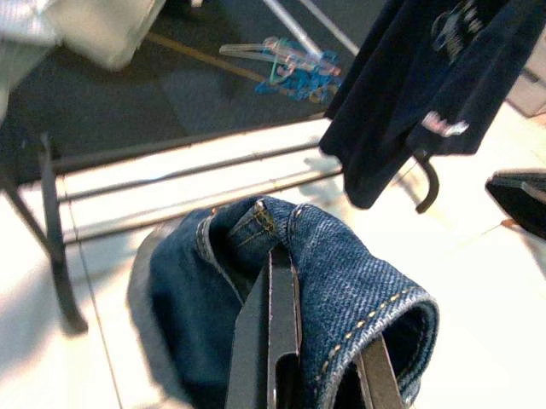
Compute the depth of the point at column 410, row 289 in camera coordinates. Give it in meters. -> 0.072
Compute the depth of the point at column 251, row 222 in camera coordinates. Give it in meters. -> 0.121
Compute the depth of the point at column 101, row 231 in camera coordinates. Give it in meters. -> 0.844
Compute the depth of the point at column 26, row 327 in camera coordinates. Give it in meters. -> 0.709
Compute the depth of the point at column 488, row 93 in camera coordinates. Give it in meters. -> 0.541
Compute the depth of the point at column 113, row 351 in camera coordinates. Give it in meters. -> 0.716
